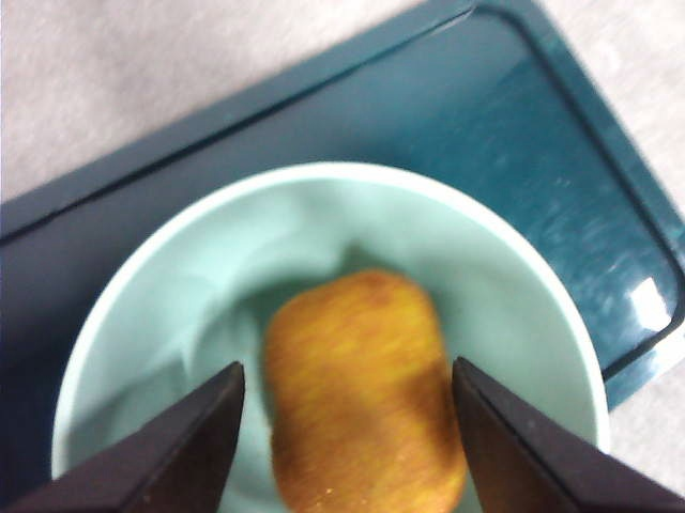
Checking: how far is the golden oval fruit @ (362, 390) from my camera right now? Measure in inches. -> 4.6 in
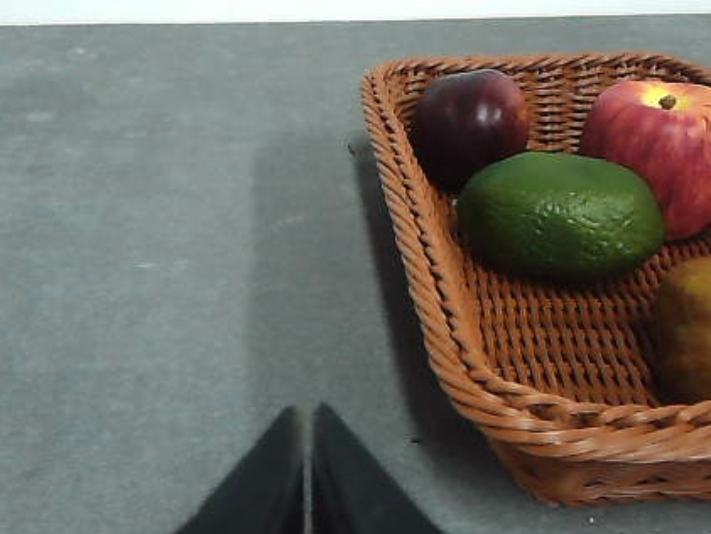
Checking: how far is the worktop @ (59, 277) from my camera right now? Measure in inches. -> 13.8 in
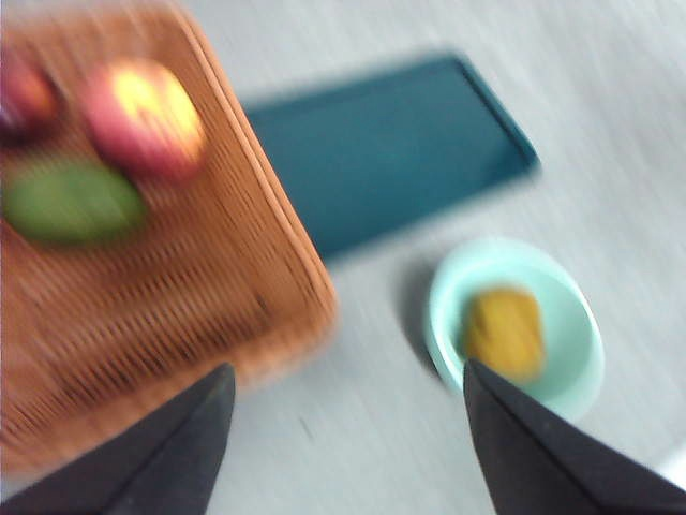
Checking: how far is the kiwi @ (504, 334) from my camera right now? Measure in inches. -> 13.1 in
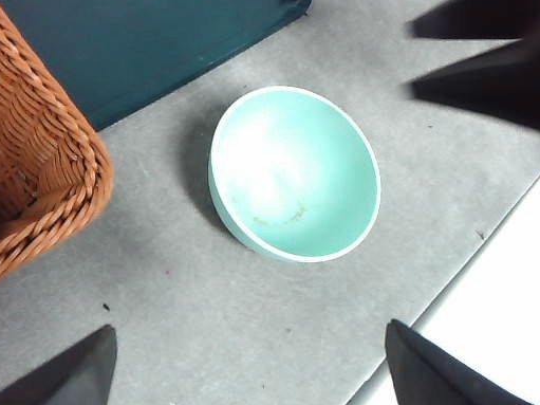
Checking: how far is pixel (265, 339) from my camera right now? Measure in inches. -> 12.7 in
